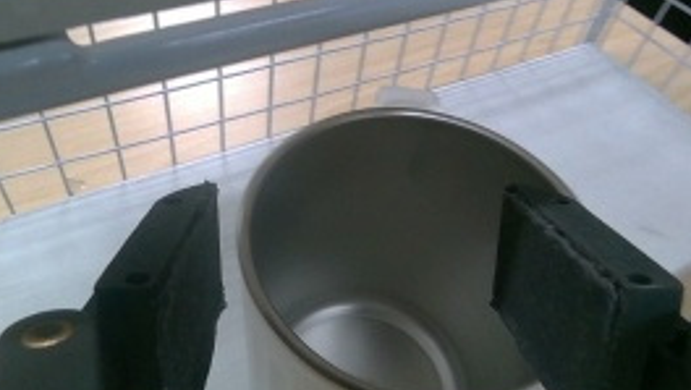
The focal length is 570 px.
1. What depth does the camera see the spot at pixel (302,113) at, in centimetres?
32.2 cm or so.
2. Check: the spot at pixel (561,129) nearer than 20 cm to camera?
Nope.
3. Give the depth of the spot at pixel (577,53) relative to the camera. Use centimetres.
Approximately 38.8 cm.
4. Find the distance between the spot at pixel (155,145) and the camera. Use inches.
11.6 in, roughly.
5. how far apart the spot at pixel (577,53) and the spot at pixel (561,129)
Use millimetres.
~86 mm
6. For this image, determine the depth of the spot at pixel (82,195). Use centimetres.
About 25.4 cm from the camera.
